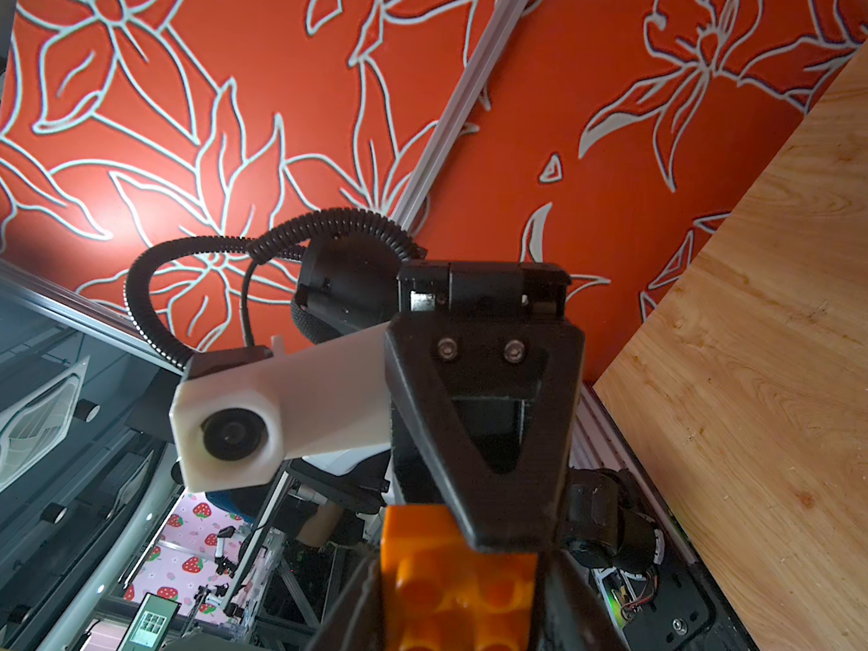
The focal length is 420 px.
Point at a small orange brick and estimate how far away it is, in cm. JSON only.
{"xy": [457, 595], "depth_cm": 8.6}
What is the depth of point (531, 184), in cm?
64.7
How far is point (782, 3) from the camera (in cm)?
58.8
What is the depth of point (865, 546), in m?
0.34
